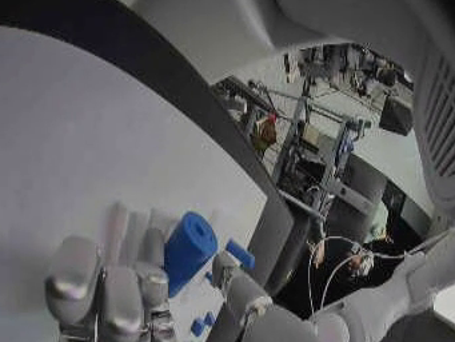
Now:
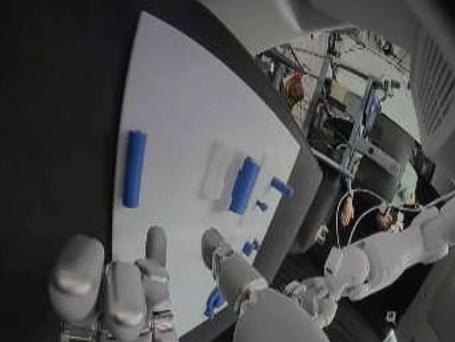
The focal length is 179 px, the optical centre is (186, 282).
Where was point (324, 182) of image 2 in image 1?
[295, 228]
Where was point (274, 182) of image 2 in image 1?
[230, 247]
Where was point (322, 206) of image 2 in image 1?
[292, 251]
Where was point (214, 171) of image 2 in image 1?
[118, 255]
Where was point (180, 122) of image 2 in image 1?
[37, 190]
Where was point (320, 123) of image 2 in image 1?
[292, 166]
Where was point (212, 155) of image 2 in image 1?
[112, 231]
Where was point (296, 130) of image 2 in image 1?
[263, 176]
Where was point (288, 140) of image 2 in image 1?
[252, 191]
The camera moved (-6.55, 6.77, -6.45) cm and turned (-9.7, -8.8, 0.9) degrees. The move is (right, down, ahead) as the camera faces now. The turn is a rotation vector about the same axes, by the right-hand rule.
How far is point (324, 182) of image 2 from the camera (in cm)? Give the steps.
Same point in image 1: (295, 228)
Lens distortion: too large to triangulate
Depth by eye: about 102.1 cm
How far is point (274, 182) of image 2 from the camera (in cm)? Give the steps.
Same point in image 1: (230, 247)
Lens distortion: too large to triangulate
Depth by eye: about 28.5 cm
